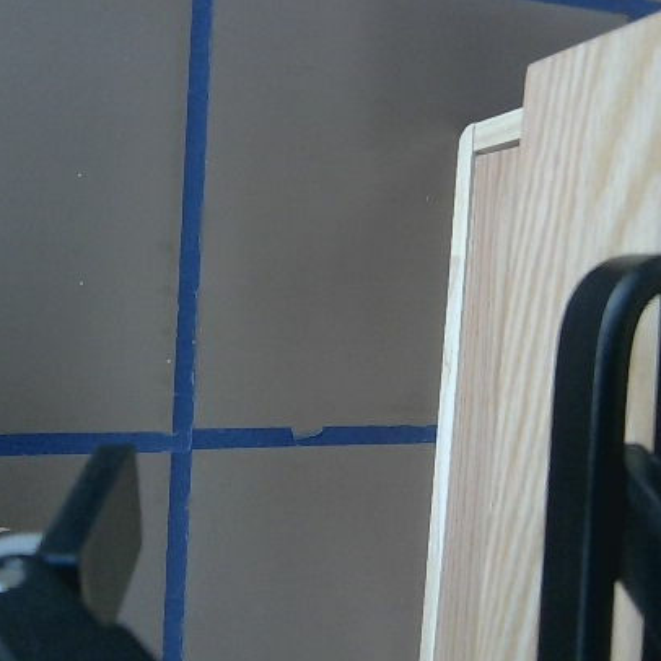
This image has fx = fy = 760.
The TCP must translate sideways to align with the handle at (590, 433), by 3.9 centimeters to the right.
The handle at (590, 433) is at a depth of 13.5 centimeters.
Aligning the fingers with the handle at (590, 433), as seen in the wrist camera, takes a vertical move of 1.6 centimeters up.
